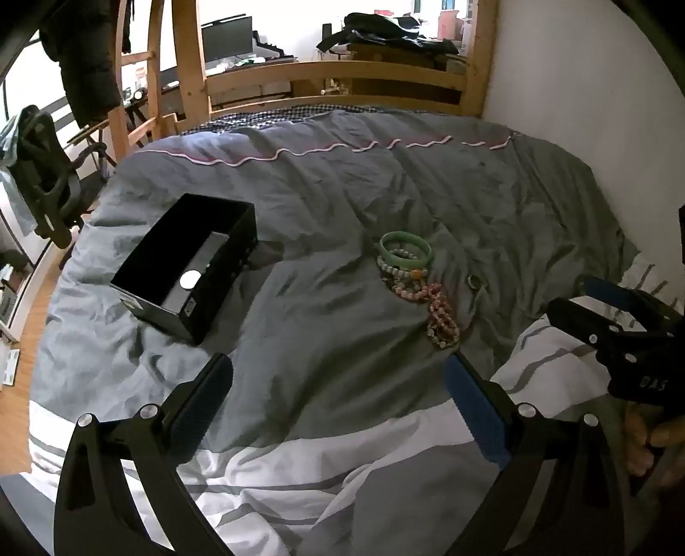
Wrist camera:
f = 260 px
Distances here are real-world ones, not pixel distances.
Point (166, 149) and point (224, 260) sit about 36.1 cm from each other.
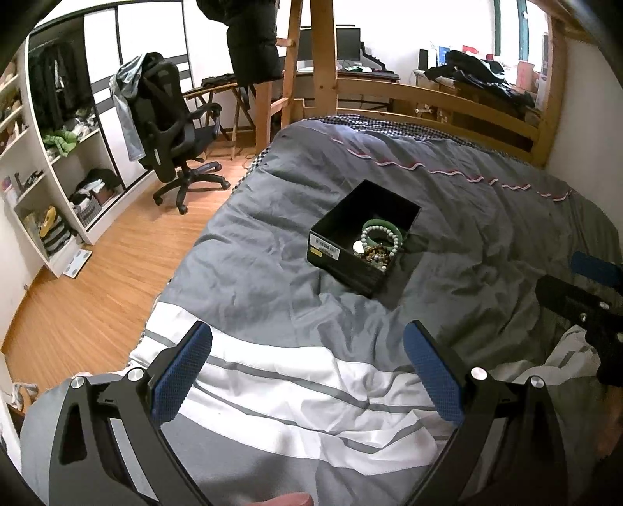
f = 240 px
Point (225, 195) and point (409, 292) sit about 146.8 cm from each other.
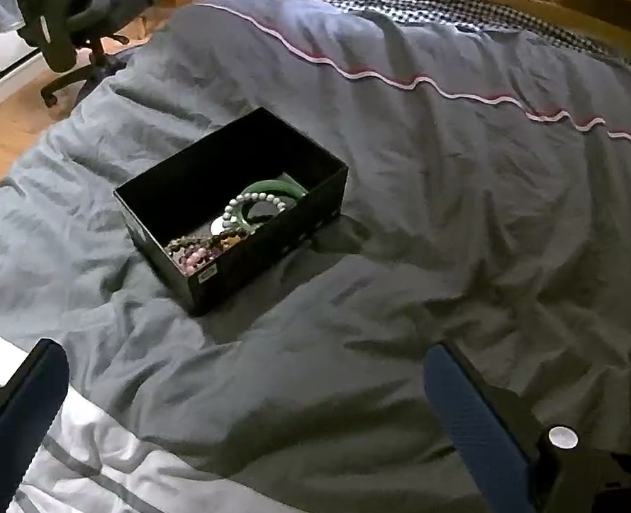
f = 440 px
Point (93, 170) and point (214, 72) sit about 17.8 cm from each other.
